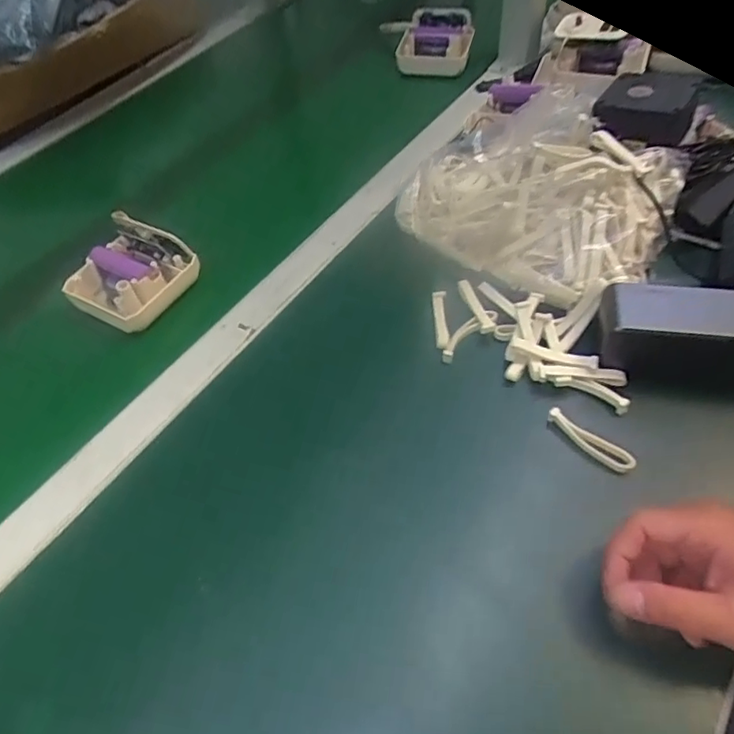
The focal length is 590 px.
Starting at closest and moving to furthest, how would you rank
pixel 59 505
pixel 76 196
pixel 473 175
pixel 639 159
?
pixel 59 505 < pixel 639 159 < pixel 473 175 < pixel 76 196

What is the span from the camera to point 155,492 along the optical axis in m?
0.540

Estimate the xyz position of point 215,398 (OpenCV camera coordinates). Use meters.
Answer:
(-0.132, 0.028, 0.515)

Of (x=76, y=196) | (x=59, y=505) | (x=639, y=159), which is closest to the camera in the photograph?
(x=59, y=505)

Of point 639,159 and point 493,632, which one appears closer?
point 639,159

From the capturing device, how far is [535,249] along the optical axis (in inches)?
19.71

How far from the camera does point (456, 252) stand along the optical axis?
53.3cm

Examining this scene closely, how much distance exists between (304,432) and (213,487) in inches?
3.90

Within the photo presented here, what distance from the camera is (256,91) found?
1.010 m

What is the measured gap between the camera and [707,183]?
529 mm

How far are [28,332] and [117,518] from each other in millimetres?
217

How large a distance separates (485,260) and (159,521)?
381mm

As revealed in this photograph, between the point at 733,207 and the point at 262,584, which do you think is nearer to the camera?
the point at 733,207

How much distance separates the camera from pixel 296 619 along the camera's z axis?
59.7cm

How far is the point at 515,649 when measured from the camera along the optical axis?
605 mm

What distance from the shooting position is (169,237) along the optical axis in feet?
1.737

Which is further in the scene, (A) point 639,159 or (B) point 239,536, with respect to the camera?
(B) point 239,536

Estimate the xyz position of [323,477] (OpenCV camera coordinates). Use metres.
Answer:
(-0.042, 0.108, 0.577)

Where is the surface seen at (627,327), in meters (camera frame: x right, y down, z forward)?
(0.184, -0.028, 0.420)

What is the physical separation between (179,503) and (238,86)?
753 millimetres

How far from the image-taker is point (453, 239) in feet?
1.770

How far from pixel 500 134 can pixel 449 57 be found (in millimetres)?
339

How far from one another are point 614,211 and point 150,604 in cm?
54.2
